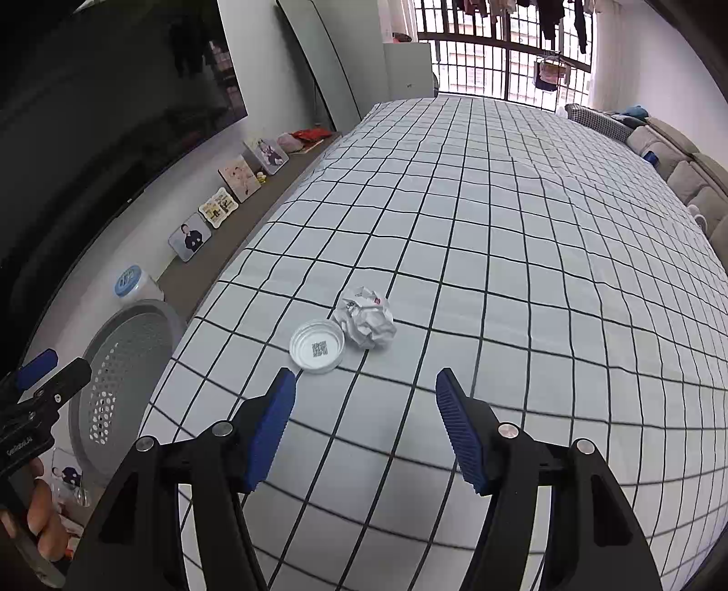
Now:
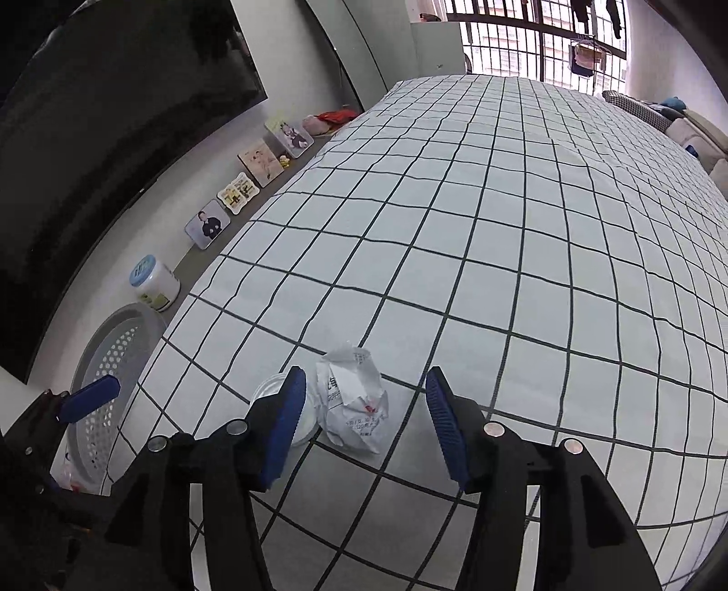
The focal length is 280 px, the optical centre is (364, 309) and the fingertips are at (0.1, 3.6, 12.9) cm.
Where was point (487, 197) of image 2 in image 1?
[461, 204]
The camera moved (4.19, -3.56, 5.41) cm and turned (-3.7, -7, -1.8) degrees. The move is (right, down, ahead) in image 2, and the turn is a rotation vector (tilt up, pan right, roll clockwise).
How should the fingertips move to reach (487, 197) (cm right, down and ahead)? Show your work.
Same point in image 1: (461, 204)
Lens distortion: too large to triangulate
Depth by eye: about 20.8 cm
Right of the camera: about 10.5 cm
Down from the camera: about -9.6 cm
From the fingertips = (right, down, depth) - fingertips = (10.5, -9.6, 20.8) - (0.1, 3.6, 12.9) = (10.4, -13.2, 7.9) cm
If I closed now, would that point be between the fingertips? no
